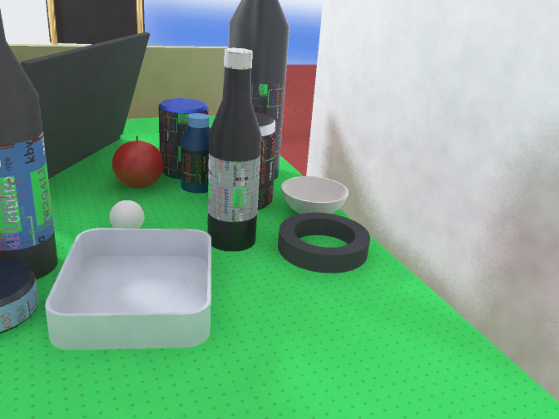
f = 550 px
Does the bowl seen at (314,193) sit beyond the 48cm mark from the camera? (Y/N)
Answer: Y
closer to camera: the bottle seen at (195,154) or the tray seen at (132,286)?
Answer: the tray
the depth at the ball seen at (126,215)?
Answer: 66.7cm
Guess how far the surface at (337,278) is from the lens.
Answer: 62.9cm
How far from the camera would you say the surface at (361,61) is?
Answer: 107.2cm
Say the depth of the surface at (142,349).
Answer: 49.8cm
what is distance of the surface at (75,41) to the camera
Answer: 257.6cm
